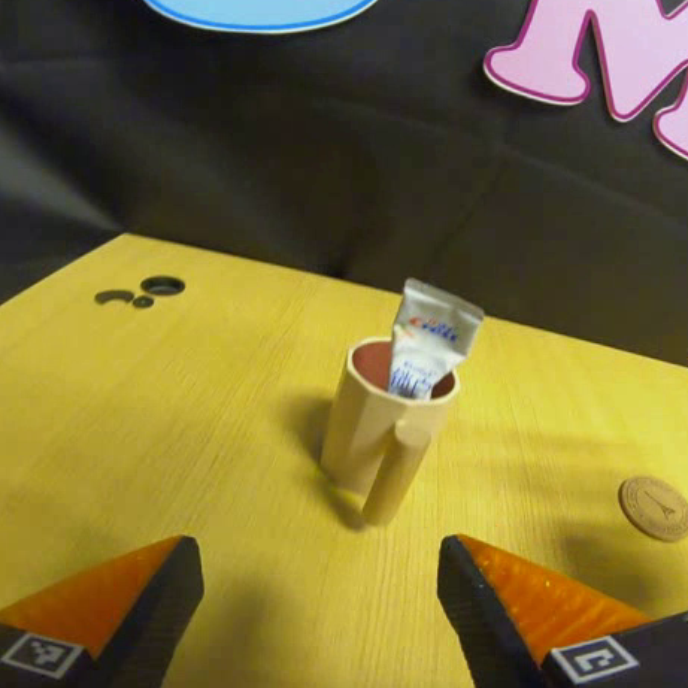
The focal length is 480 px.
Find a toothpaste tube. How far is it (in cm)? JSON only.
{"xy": [438, 321], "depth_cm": 26.1}
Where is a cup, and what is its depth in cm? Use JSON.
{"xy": [378, 475], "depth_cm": 25.0}
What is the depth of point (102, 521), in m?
0.24
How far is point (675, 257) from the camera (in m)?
0.47
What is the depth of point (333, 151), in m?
0.49
